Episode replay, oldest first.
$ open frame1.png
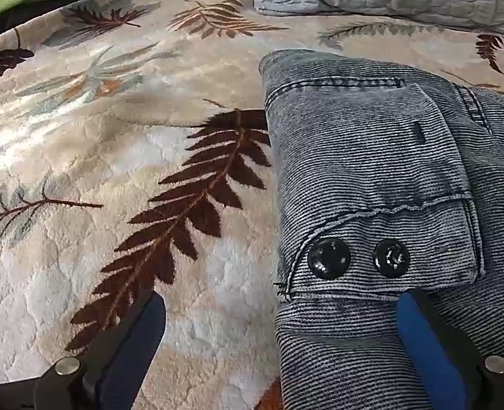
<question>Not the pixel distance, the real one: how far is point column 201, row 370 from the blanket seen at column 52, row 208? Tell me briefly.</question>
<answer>Looks like 0.125 m.</answer>
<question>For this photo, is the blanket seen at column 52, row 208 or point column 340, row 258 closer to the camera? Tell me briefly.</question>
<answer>Going with point column 340, row 258.</answer>
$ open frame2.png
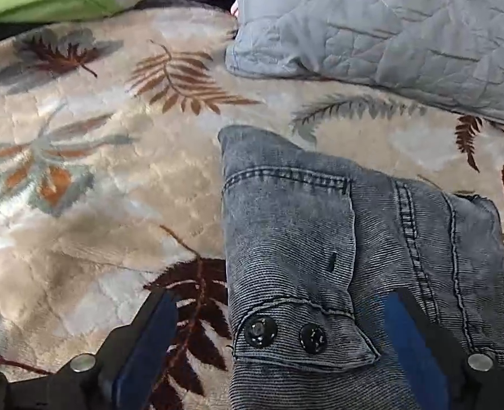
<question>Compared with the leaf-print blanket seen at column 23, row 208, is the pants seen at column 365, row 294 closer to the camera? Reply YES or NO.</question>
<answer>YES</answer>
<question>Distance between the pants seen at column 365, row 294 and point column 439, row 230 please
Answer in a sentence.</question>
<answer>My estimate is 0.081 m.</answer>
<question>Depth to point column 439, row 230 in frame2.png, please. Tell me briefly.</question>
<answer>0.207 m or so.</answer>
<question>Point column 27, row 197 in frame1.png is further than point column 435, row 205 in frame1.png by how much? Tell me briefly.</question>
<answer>Roughly 0.074 m.</answer>
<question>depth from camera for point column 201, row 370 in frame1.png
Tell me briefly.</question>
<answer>0.127 m from the camera.</answer>
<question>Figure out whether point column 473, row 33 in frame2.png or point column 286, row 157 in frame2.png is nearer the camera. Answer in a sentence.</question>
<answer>Point column 286, row 157 in frame2.png is in front.</answer>
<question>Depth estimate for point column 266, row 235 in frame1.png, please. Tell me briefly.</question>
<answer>Around 0.172 m.</answer>
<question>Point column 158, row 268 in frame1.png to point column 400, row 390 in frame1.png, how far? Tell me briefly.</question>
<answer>About 0.116 m, straight-line.</answer>
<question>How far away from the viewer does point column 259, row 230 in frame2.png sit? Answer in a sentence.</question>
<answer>I'd say 0.177 m.</answer>
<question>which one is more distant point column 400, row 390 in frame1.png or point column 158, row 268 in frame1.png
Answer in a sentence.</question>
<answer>Point column 158, row 268 in frame1.png is more distant.</answer>
